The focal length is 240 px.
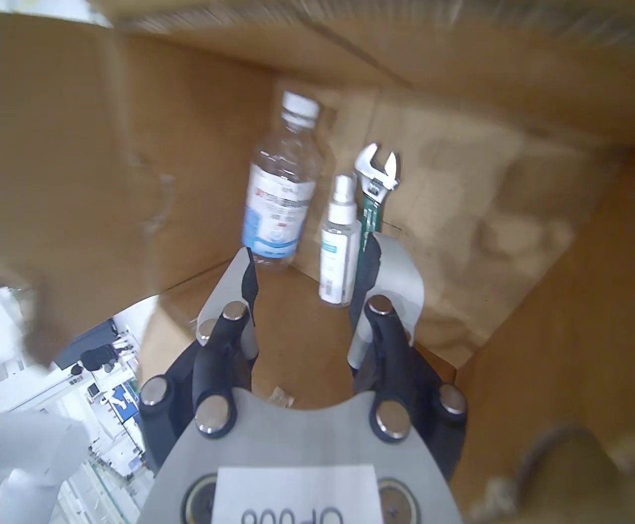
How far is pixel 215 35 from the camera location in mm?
124

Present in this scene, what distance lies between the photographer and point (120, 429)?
403.4 centimetres

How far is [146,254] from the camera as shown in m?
0.217

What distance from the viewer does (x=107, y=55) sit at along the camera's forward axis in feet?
0.439

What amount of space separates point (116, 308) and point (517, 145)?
0.349m

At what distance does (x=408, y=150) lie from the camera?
0.188 m

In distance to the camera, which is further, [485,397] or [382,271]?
[485,397]

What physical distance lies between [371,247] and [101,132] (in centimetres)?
19.0

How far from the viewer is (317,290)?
294 millimetres

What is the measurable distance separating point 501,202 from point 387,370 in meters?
0.169

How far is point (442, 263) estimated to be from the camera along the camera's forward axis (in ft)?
0.663

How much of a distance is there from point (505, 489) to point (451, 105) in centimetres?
21.8

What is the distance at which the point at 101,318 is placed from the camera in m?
0.207

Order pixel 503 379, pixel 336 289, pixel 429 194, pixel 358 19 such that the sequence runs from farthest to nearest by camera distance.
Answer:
pixel 336 289, pixel 429 194, pixel 503 379, pixel 358 19

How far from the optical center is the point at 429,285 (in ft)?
0.708

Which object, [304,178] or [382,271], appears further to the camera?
[304,178]

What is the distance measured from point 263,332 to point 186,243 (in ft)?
0.397

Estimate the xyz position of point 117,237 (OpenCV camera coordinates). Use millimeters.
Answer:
(-158, -10, 191)

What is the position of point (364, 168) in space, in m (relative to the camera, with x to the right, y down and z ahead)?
(0.049, -0.073, 0.210)

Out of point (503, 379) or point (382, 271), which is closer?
point (382, 271)

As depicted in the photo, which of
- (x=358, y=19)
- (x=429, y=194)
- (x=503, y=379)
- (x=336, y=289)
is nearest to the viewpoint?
(x=358, y=19)

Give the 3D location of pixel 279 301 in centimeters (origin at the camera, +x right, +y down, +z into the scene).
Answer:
(-3.4, 5.8, 26.9)

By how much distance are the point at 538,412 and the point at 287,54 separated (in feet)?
0.756
